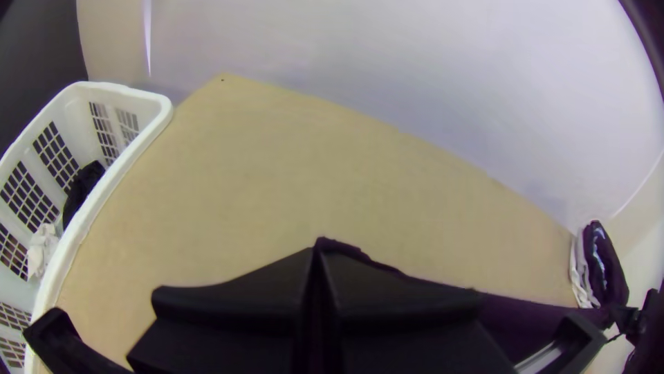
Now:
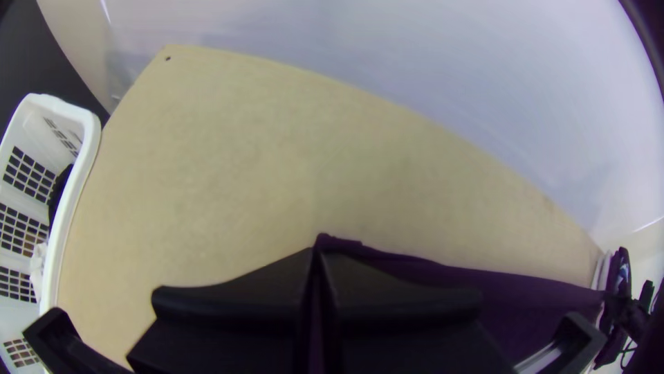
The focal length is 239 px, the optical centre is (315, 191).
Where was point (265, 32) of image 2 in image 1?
[281, 79]
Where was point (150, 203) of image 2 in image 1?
[219, 148]
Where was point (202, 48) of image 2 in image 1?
[247, 78]
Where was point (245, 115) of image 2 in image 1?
[282, 114]
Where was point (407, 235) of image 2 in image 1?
[384, 178]
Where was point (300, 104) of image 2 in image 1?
[314, 113]
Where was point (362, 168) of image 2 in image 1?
[352, 144]
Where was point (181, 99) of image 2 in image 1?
[238, 101]
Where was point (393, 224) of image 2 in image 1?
[374, 171]
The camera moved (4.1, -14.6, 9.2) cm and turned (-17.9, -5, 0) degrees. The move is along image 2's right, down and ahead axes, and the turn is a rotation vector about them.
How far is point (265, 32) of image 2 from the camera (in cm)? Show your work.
Same point in image 1: (281, 79)
Lens distortion: too large to triangulate
Depth ≈ 31.1 cm
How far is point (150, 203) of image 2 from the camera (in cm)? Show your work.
Same point in image 1: (219, 148)
Lens distortion: too large to triangulate
Depth ≈ 16.2 cm
